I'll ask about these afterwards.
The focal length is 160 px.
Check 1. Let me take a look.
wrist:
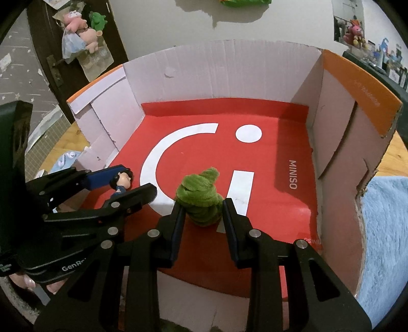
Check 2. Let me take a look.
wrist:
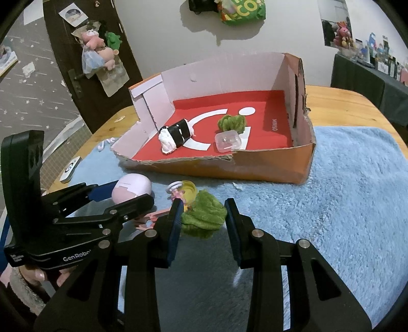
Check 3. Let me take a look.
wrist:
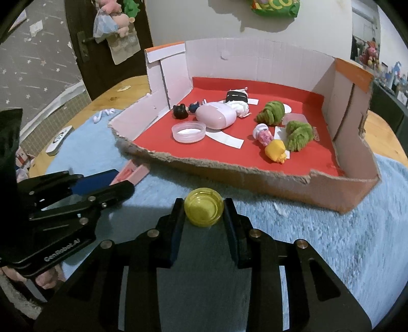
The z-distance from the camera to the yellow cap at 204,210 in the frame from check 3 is 115 millimeters.
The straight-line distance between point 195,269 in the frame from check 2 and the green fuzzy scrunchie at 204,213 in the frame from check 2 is 65 millimeters.
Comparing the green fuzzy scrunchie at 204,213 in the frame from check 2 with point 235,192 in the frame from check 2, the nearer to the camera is the green fuzzy scrunchie at 204,213 in the frame from check 2.
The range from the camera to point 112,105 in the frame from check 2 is 1161 millimeters.
